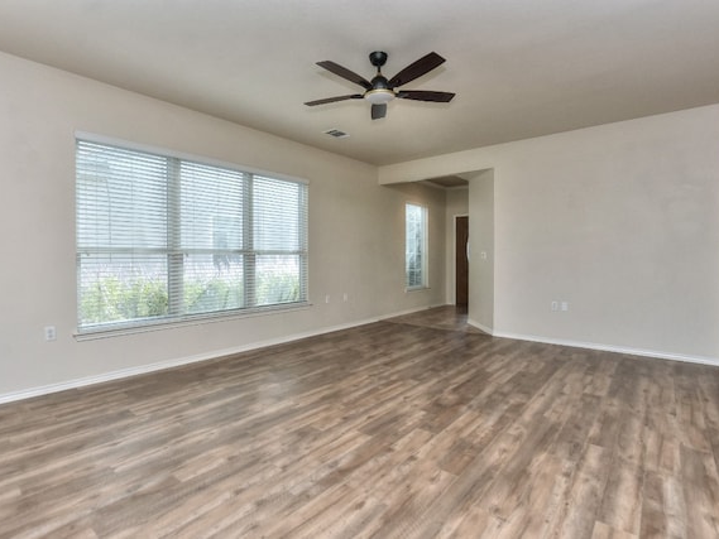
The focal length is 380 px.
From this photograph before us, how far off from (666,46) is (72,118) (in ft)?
16.3

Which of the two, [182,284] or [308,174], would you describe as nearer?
[182,284]

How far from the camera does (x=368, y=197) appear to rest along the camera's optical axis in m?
6.68

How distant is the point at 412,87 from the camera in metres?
3.59

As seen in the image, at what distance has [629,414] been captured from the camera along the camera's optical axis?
9.20 ft

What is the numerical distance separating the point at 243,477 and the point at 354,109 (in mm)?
3617

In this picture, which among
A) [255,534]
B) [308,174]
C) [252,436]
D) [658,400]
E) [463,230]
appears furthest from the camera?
[463,230]

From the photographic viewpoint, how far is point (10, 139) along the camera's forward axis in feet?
10.5

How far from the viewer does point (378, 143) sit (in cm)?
545

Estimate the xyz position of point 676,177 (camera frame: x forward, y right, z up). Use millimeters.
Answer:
(4185, 3570, 1037)

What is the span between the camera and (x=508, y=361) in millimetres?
4210

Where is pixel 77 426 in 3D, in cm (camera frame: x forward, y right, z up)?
(274, -197, -110)

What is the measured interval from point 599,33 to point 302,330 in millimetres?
4627

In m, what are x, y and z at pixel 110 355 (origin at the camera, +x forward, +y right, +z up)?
(3.74, -2.38, -0.82)

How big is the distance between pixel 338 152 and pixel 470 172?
208cm

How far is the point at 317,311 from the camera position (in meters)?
5.79

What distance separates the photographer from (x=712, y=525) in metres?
1.63

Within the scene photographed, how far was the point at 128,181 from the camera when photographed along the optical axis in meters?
3.86

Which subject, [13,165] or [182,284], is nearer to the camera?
[13,165]

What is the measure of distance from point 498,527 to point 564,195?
4.41m

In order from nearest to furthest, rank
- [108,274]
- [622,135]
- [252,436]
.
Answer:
[252,436] < [108,274] < [622,135]

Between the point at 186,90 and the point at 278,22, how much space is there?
5.29ft

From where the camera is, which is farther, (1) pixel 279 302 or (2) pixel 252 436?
(1) pixel 279 302
